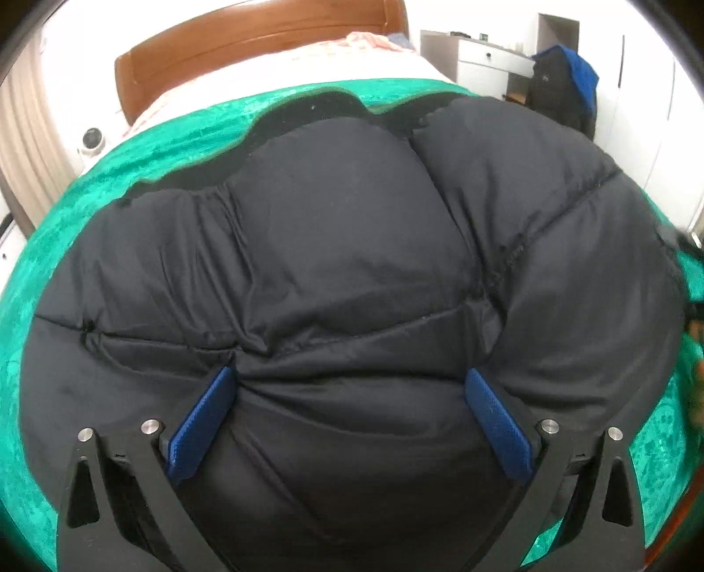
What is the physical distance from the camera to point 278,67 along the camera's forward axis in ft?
3.186

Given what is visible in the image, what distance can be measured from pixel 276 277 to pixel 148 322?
0.231 ft

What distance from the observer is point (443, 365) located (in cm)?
10.0

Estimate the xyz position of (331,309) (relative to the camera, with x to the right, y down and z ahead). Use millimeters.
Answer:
(-6, 6, 101)

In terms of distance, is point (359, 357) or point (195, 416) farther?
point (359, 357)

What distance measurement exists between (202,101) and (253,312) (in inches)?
50.81

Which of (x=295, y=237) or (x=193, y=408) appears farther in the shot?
(x=295, y=237)

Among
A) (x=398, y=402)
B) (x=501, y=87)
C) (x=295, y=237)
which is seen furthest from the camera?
(x=501, y=87)

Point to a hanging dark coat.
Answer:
(559, 92)

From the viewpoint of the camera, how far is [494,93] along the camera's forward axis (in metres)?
1.235

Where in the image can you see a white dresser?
(479,61)

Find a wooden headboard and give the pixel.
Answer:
(247, 39)

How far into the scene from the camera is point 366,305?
10.2 cm

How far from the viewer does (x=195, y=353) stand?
0.342ft

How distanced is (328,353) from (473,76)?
73.68 inches

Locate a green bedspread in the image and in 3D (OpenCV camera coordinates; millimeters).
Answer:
[185, 128], at (-465, -465, 560)

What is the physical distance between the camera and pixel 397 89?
0.658 metres

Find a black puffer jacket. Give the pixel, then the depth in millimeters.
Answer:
(352, 273), 104 millimeters

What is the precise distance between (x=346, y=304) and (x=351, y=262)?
17 mm

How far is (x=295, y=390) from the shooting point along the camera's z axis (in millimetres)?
96

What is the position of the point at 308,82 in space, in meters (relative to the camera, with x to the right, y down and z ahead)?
(-0.178, -0.918, 0.921)

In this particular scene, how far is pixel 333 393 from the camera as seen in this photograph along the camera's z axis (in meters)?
0.094
